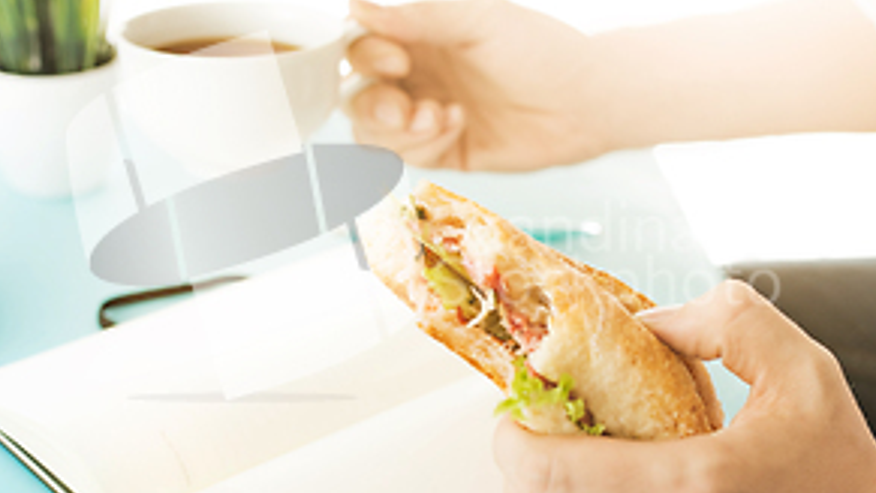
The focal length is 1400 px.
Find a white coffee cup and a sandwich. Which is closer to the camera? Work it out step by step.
White coffee cup: at (230, 82), depth ≈ 64.4 cm
Sandwich: at (537, 323), depth ≈ 50.1 cm
Depths: 50.1 < 64.4
Answer: sandwich
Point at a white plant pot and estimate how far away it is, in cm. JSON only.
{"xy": [43, 127], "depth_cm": 72.6}
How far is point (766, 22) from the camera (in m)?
0.79
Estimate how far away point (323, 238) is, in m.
0.64
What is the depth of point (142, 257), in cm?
63.3
